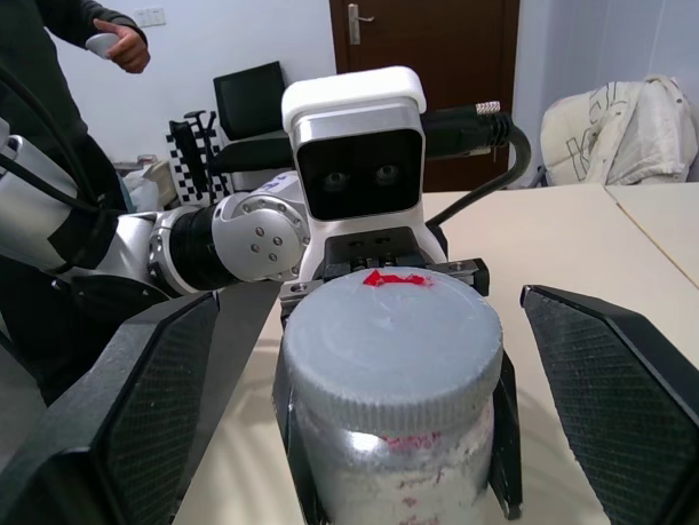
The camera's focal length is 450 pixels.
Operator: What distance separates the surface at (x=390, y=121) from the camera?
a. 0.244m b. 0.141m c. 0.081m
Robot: b. 0.141m
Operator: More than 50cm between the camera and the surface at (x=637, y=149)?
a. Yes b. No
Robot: a. Yes
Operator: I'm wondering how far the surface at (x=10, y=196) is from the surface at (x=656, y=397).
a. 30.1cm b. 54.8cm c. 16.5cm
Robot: a. 30.1cm
